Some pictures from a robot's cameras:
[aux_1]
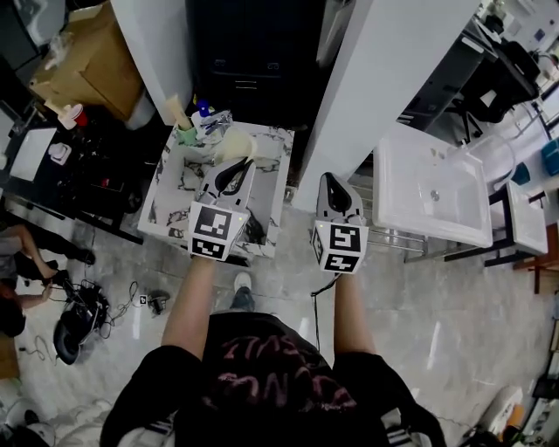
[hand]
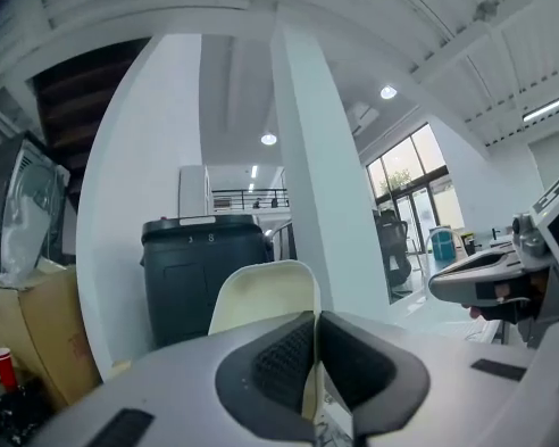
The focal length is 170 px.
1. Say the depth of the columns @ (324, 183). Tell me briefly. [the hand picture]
It's about 48.3 cm away.
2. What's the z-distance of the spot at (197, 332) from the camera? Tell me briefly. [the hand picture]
Roughly 57.8 cm from the viewpoint.
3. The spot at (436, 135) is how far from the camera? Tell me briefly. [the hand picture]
I'd estimate 332.9 cm.
